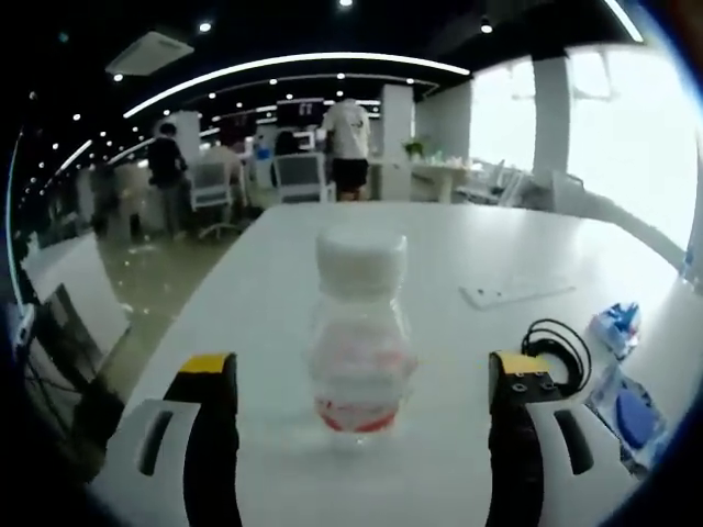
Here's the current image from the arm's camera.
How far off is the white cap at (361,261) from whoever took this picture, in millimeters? 67mm
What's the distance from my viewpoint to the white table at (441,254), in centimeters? 45.0cm
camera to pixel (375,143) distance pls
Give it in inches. 205.0in
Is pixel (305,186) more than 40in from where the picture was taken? yes
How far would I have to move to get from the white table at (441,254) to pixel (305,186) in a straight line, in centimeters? 169.6cm
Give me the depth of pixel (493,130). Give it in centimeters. 293.1cm
